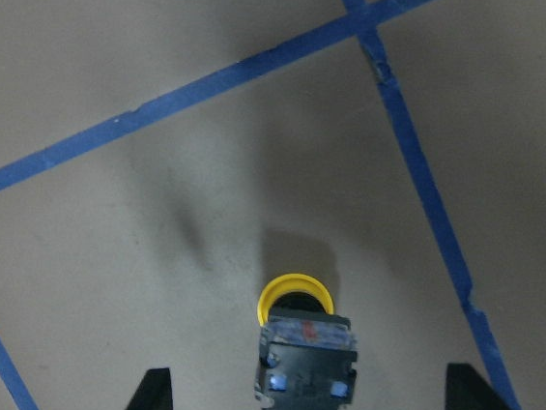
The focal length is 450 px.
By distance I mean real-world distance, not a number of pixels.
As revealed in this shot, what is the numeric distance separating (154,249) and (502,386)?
0.20 m

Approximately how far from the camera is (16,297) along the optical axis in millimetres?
230

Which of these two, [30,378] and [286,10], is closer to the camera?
[286,10]

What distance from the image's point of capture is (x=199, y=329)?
0.23 metres

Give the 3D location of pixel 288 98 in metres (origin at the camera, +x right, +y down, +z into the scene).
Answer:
(0.007, -0.052, 0.218)

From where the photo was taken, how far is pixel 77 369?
236 millimetres

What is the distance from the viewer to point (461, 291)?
0.23 meters

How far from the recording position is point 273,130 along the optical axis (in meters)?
0.22

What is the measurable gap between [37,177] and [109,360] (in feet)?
0.33

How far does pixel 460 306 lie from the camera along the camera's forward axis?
233 mm

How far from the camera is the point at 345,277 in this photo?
0.23 m

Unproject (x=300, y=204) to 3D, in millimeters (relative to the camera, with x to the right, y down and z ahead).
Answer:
(14, 0, 225)

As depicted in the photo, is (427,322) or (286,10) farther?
(427,322)

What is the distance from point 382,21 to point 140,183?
14.0 cm

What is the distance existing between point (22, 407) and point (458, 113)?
0.27m

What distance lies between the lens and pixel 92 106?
8.55 inches

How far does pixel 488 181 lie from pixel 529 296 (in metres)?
0.07

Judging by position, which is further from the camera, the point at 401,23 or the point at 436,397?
the point at 436,397

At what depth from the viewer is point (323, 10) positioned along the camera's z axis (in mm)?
212

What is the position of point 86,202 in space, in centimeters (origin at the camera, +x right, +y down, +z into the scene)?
(-9.3, -0.1, 22.4)

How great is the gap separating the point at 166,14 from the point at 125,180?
0.08m
